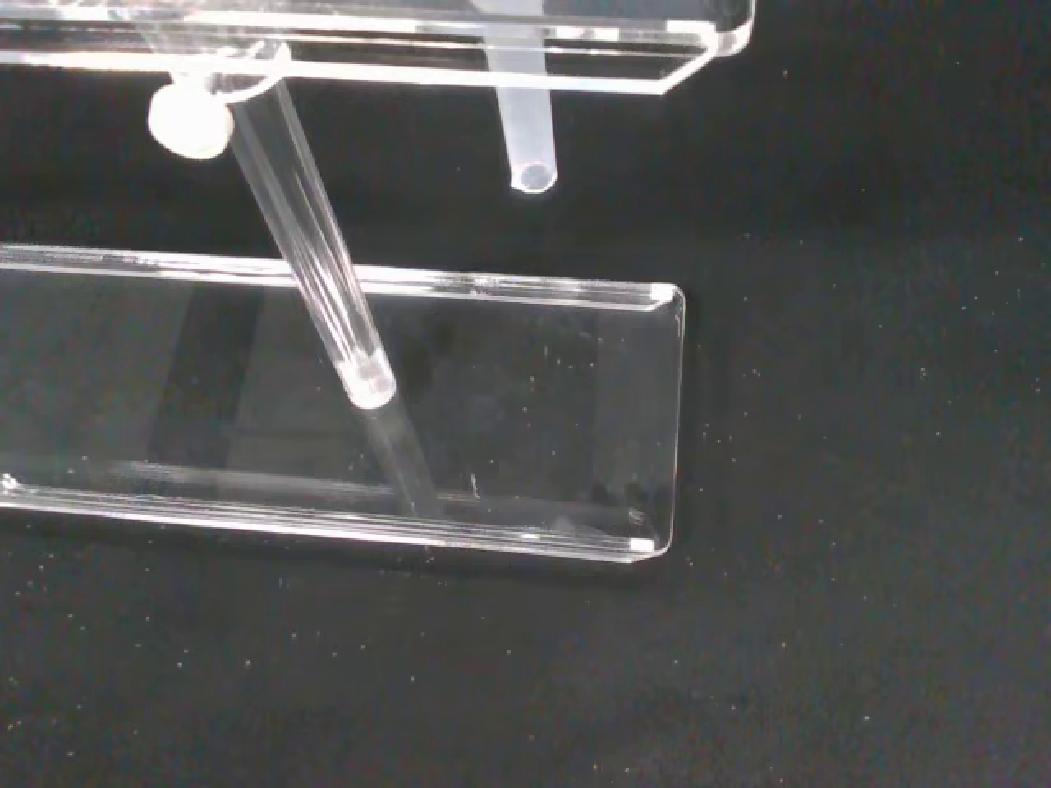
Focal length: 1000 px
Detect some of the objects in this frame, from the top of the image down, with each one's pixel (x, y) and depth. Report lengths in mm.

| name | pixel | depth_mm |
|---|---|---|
| translucent plastic tube | [526, 114] | 203 |
| white round cap | [188, 120] | 183 |
| translucent plastic tube | [270, 146] | 222 |
| clear acrylic rack | [309, 391] | 331 |

